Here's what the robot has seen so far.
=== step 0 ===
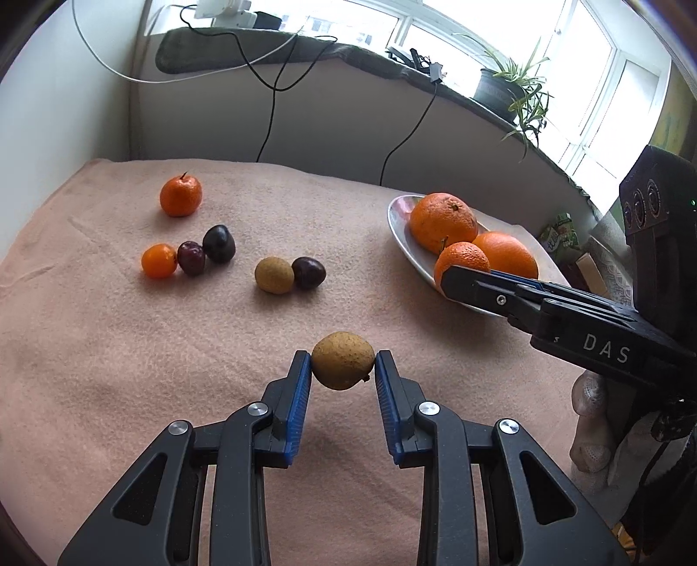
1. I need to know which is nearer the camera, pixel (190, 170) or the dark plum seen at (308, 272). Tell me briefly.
Looks like the dark plum seen at (308, 272).
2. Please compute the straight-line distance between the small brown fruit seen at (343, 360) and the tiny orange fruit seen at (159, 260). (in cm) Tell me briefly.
Straight line: 13.9 cm.
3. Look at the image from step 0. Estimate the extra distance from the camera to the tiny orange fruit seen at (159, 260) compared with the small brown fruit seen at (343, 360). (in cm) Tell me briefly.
Approximately 3.9 cm.
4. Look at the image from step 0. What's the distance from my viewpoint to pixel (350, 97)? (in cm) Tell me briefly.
36.6 cm or so.
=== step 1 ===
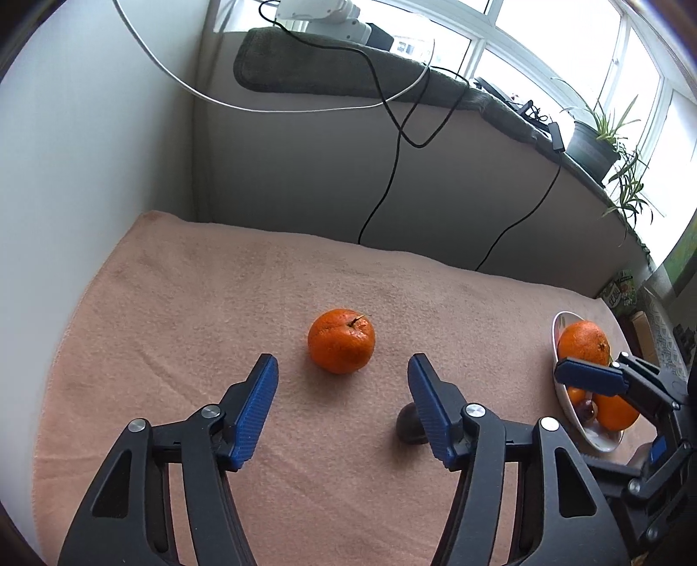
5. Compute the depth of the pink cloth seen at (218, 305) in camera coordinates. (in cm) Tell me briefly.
17.2 cm, roughly.
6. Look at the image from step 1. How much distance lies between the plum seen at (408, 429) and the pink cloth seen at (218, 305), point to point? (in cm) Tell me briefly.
Just about 14.6 cm.
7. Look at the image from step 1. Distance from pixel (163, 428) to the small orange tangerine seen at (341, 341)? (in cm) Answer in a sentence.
That's roughly 10.3 cm.
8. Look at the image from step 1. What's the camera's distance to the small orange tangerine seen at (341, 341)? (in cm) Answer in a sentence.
The depth is 14.7 cm.
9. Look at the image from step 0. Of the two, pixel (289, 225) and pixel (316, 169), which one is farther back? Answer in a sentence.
The farther one is pixel (316, 169).
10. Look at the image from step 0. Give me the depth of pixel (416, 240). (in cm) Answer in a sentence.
I'd say 26.0 cm.
